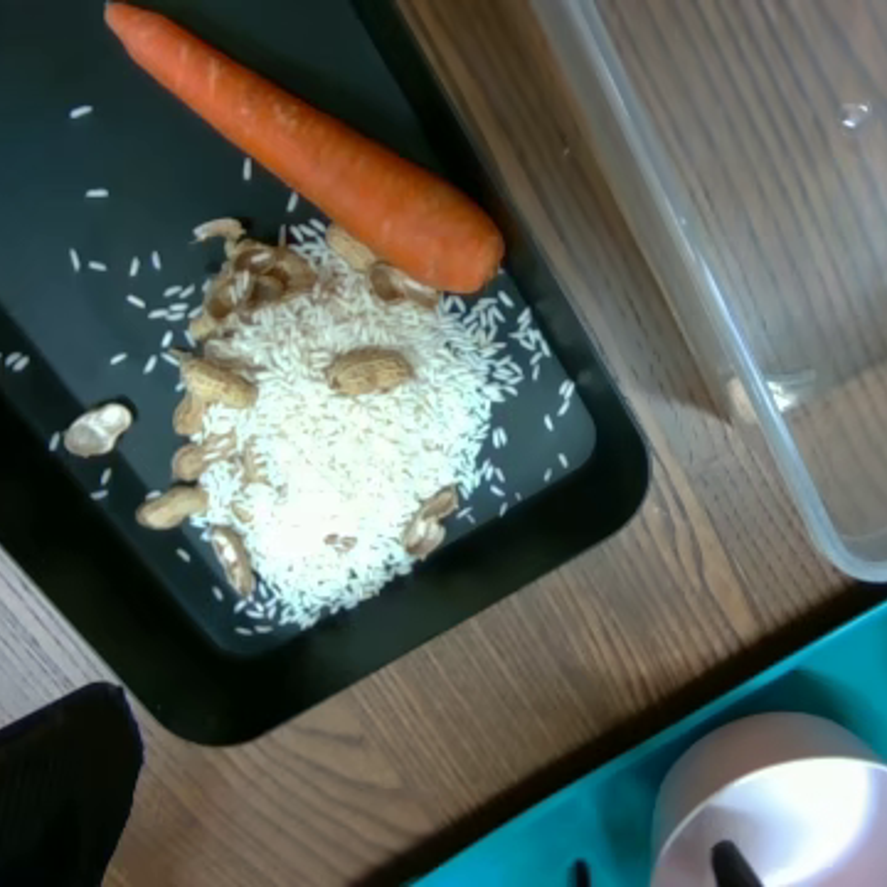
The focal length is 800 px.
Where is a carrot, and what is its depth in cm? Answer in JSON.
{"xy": [427, 230], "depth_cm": 23.8}
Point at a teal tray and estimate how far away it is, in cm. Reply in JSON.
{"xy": [853, 678], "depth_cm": 33.2}
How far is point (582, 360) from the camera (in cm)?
27.5
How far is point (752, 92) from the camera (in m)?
0.263
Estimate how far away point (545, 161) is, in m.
0.264
